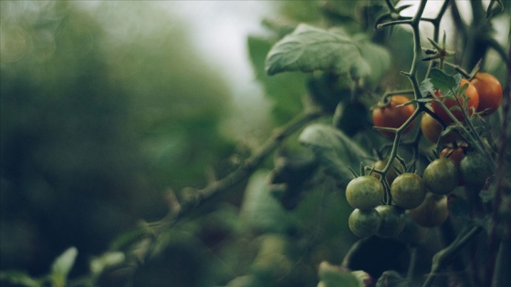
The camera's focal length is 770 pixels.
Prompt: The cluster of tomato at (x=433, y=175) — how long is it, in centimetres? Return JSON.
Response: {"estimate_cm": 13.6}

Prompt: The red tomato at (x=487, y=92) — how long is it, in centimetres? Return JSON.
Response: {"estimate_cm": 2.9}

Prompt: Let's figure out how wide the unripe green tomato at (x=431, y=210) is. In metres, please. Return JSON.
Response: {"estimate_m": 0.027}

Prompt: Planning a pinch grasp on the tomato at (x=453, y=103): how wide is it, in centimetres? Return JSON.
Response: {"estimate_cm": 3.1}

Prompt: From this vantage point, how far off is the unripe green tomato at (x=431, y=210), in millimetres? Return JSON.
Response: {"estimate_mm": 539}

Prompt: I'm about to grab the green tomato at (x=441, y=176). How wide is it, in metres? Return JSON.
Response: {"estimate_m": 0.024}

